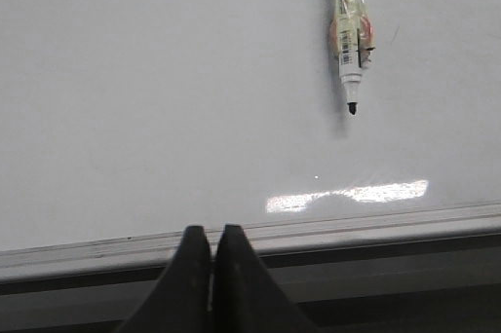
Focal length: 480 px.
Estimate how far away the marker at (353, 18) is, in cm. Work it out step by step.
Real size ≈ 2.4 cm
Edges: (334, 21), (367, 17)
Apparent size = √((367 − 334)² + (21 − 17)²) = 33 px
Depth = focal length × real size / apparent size = 480 × 2.4 / 33 = 34.9 cm
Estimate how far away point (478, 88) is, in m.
0.343
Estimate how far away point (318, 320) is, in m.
0.372
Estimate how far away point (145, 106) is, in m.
0.349
